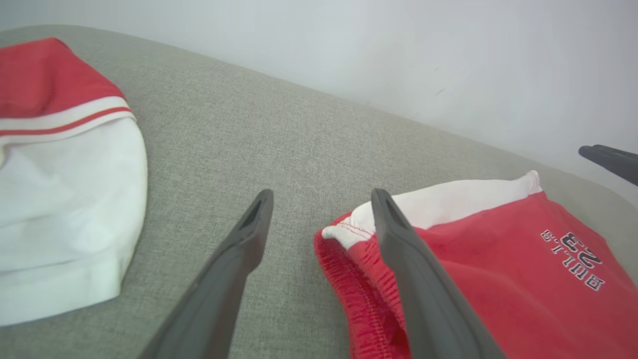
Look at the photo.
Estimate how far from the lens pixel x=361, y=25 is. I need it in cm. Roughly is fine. 38 cm
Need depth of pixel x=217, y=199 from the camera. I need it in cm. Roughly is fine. 16 cm
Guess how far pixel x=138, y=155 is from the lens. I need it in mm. 155 mm
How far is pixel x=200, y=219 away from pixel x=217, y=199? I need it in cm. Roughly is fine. 2 cm
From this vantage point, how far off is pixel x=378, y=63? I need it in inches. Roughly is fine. 17 in
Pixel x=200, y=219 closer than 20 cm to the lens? yes
